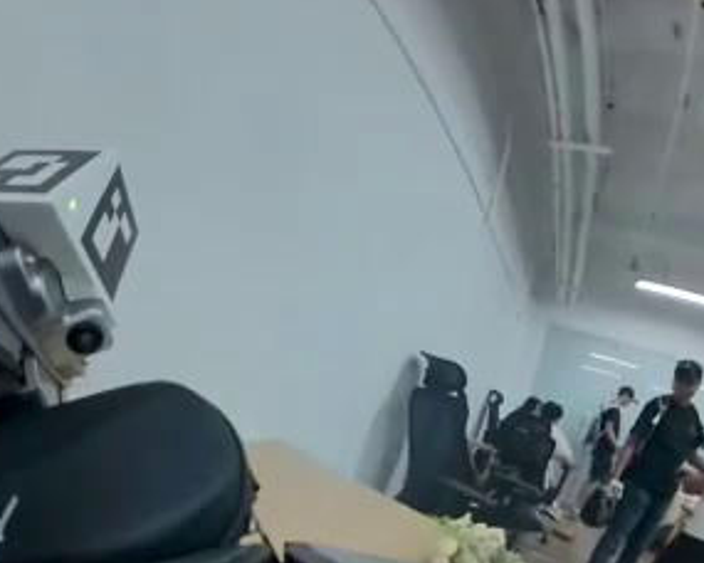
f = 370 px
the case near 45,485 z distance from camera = 5.8 cm.
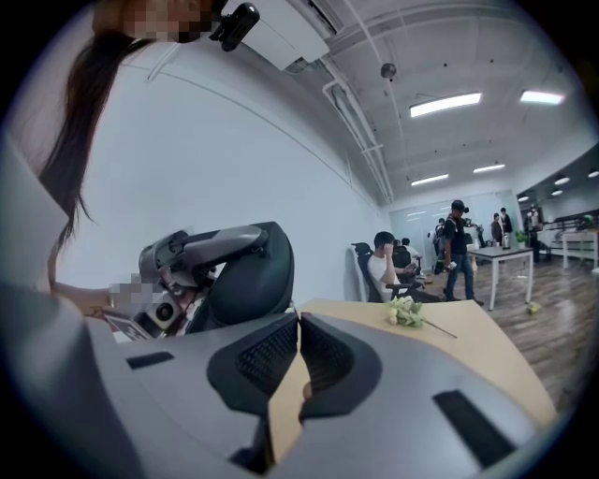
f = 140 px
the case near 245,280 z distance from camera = 10.6 cm.
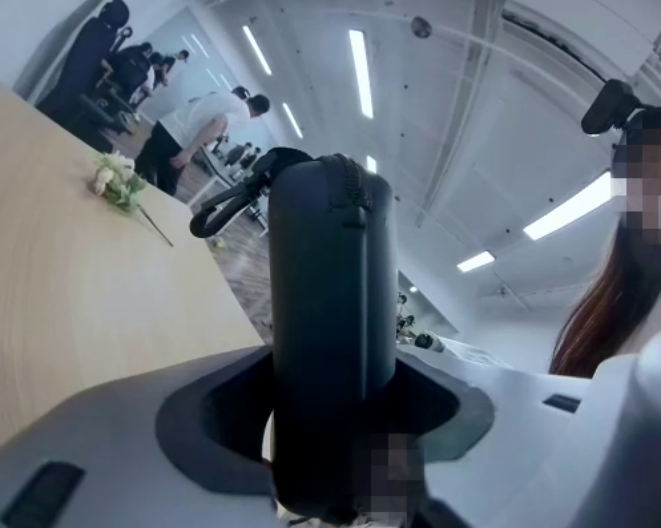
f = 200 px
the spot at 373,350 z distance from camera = 7.9 cm.
